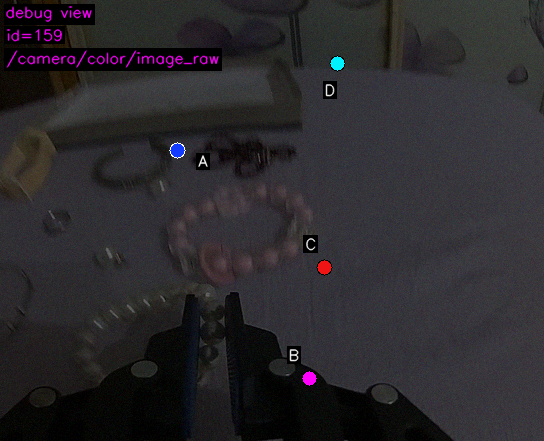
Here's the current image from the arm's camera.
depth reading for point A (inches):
11.0
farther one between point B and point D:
point D
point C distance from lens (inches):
7.1
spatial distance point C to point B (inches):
4.2
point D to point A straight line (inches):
26.2
